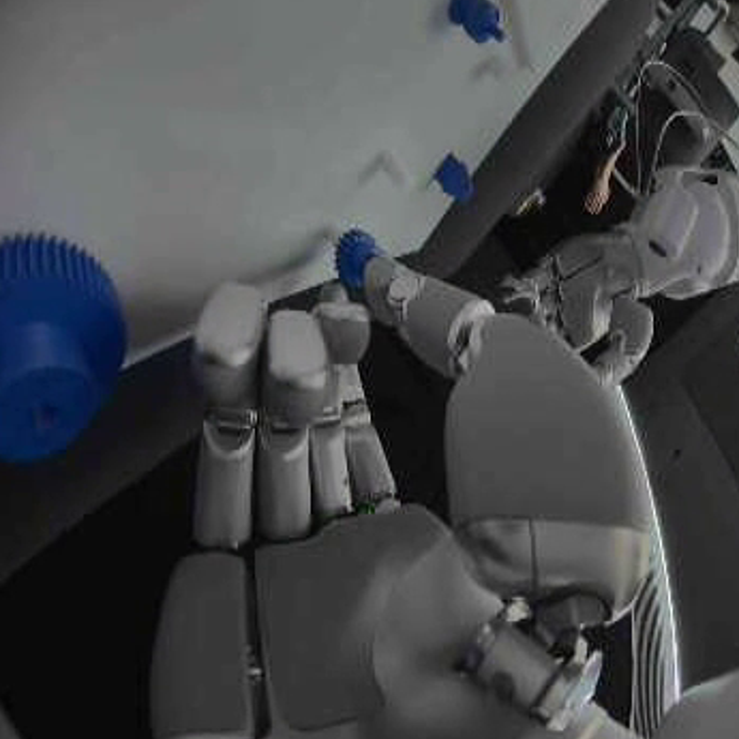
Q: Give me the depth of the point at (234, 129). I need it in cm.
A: 6.4 centimeters.
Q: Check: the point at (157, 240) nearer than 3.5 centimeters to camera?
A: No.
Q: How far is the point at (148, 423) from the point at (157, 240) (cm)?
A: 11.6 centimeters.
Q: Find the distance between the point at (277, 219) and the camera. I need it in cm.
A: 10.6 centimeters.
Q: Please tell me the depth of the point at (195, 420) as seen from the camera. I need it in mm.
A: 194 millimeters.
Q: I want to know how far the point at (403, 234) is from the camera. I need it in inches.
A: 8.6 inches.
